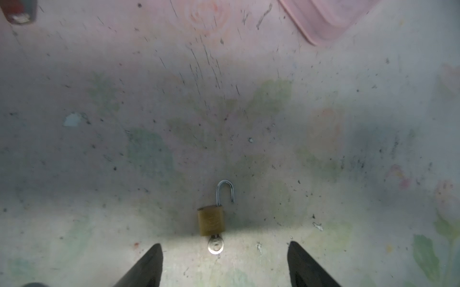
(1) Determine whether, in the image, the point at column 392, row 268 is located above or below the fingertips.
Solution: below
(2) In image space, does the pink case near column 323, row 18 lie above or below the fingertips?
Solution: above
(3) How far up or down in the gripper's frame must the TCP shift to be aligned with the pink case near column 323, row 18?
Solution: up: 12.4 centimeters
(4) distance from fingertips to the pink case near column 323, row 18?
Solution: 18.3 centimeters
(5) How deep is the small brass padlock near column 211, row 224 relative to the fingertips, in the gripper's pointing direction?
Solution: 3.2 centimeters
